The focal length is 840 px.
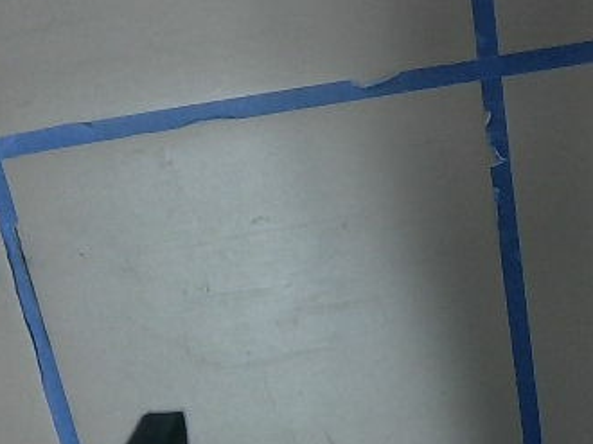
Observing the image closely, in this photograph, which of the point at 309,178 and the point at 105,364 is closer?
the point at 309,178

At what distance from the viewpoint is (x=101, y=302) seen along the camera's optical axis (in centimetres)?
42.8

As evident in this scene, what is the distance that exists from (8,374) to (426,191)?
0.762ft

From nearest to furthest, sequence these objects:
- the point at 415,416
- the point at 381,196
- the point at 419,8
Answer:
the point at 419,8 < the point at 381,196 < the point at 415,416

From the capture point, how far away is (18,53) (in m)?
0.40

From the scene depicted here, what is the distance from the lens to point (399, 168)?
39.7cm

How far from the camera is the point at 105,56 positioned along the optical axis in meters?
0.40

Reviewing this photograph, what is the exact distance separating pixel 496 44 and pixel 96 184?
0.655 ft

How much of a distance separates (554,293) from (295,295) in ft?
0.42

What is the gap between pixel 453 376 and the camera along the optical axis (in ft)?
1.39

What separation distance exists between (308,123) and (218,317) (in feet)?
0.35

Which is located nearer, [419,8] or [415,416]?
[419,8]

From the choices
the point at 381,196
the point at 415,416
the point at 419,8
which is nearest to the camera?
the point at 419,8

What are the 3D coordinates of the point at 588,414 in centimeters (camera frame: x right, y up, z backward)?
(15.1, -10.0, -42.4)

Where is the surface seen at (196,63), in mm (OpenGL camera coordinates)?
(-45, 73, -393)

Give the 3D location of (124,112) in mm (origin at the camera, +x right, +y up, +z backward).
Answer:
(-79, 51, -402)

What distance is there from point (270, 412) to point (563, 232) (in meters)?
0.17

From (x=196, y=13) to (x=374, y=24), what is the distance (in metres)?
0.08

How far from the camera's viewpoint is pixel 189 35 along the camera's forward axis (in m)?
0.39

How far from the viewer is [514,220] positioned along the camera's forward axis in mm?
399

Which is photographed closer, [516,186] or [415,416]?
[516,186]

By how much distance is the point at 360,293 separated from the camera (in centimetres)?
41.5

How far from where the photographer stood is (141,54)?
0.39 m
